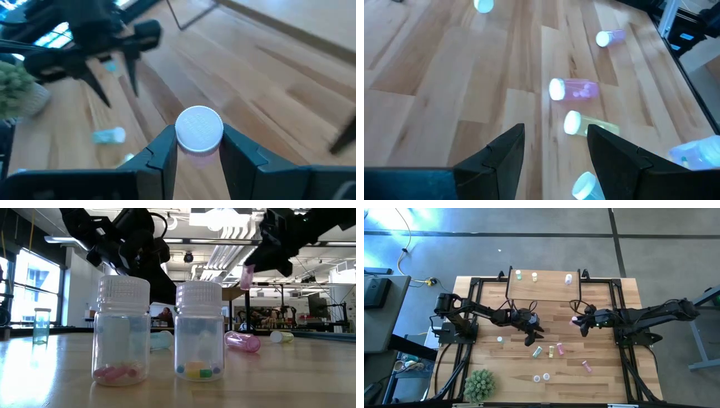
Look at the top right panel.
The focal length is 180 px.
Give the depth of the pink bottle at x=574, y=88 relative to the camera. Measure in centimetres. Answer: 22.2 cm
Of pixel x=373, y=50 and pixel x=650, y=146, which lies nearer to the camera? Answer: Pixel x=373, y=50
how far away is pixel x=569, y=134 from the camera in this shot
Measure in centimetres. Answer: 20.8 cm
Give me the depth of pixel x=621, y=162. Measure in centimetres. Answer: 7.1 cm
